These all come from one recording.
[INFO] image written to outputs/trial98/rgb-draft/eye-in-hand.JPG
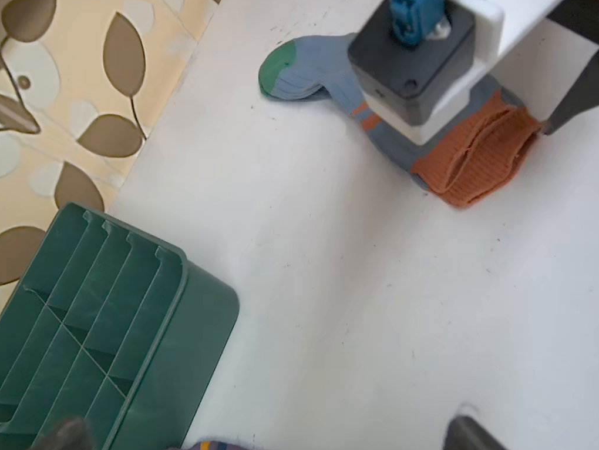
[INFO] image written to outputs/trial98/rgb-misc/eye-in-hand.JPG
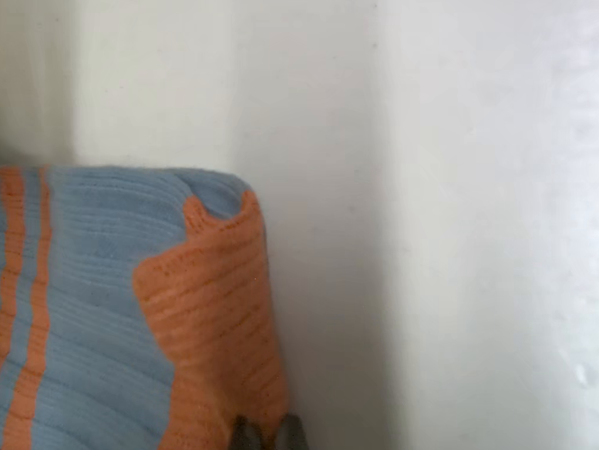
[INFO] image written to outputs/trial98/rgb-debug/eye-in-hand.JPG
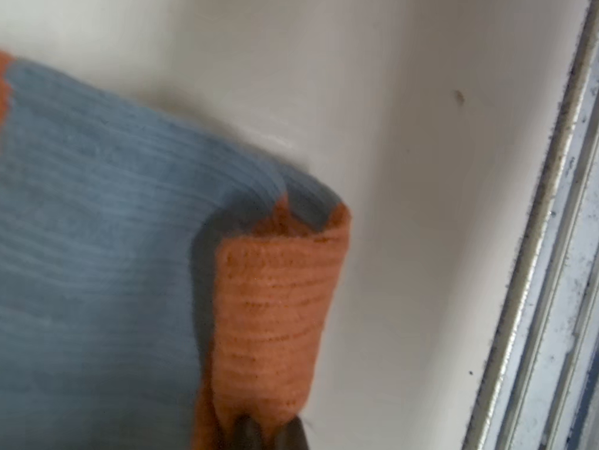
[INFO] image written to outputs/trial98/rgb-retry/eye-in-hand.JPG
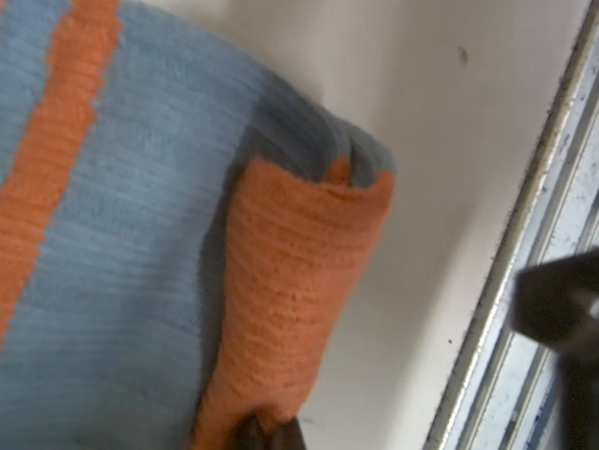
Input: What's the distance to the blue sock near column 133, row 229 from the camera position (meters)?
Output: 0.076 metres.
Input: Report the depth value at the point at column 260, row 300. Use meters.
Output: 0.080 metres.
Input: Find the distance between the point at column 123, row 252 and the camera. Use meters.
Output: 0.076 metres.
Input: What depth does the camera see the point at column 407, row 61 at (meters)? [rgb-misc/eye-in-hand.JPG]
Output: 0.089 metres.
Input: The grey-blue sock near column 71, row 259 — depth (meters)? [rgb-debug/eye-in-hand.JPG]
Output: 0.071 metres.
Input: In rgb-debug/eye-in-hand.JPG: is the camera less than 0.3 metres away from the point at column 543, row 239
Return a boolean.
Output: True
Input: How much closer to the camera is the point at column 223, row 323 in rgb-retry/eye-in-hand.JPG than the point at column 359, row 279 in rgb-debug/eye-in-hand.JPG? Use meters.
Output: 0.023 metres.
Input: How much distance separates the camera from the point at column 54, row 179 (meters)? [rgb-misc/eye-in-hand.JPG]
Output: 0.119 metres.
